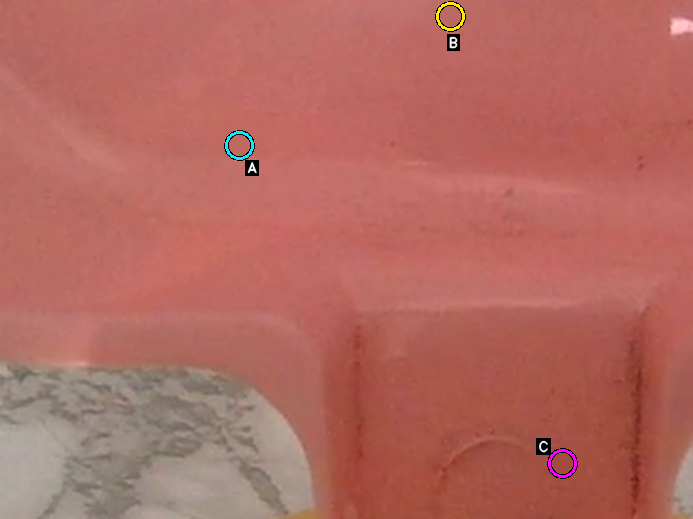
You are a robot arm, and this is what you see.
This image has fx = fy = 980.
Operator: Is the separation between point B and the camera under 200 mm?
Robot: yes
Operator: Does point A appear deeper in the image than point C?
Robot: yes
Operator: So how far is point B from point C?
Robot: 45 mm
